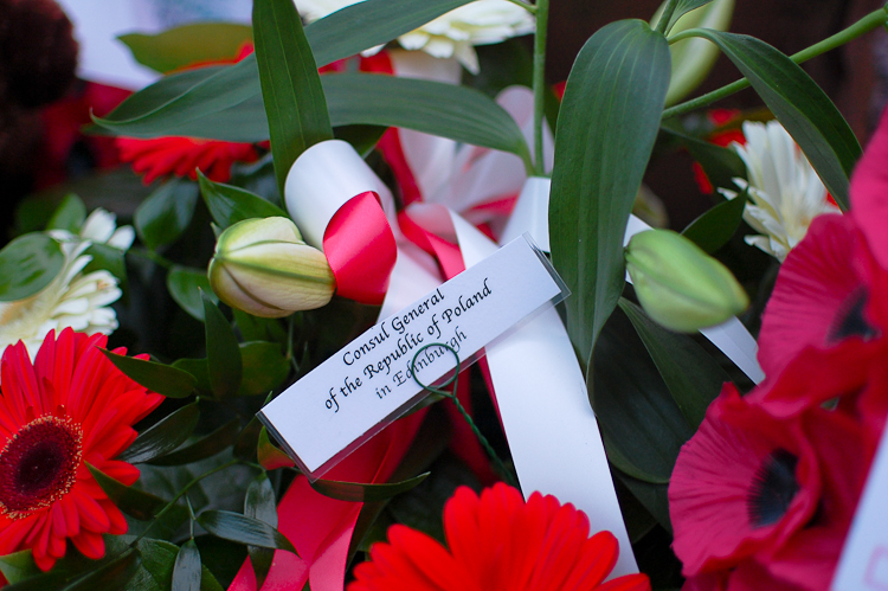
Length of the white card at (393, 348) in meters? 0.109 metres
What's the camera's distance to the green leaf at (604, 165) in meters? 0.244 metres
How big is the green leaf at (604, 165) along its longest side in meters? 0.109 metres
